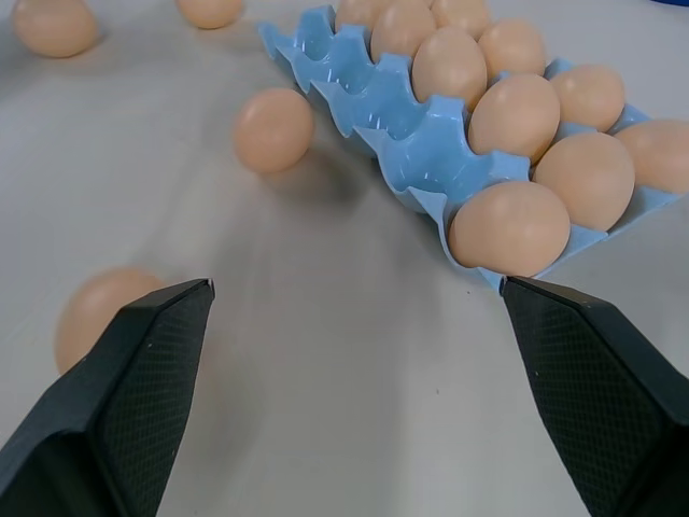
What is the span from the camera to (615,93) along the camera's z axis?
0.21 m

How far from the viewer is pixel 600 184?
175 mm

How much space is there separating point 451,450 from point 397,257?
84 millimetres

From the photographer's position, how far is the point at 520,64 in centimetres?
23.7

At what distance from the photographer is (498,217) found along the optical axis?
0.17m

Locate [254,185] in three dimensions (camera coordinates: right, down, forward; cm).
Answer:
(-4.4, -3.7, 22.1)

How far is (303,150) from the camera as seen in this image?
0.718ft

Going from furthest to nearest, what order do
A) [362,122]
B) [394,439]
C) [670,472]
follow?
[362,122], [394,439], [670,472]

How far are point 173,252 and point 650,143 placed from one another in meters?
0.22

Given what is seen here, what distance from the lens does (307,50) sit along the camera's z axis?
0.923 feet

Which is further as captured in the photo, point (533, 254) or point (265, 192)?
point (265, 192)

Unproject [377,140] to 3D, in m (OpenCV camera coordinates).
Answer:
(0.018, -0.054, 0.198)

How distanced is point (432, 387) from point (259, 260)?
0.299 ft

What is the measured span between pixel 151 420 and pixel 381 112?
20.6cm

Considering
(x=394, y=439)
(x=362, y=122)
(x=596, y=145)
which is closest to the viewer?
(x=394, y=439)

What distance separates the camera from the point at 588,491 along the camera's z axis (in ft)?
0.23

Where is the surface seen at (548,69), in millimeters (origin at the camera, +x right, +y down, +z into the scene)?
(121, -108, 245)

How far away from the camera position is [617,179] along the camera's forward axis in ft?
0.57

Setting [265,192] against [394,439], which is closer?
[394,439]

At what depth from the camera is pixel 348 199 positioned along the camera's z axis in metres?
0.22

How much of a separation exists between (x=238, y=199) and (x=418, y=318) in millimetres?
107

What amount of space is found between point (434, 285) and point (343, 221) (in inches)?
2.14

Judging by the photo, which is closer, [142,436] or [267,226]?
[142,436]
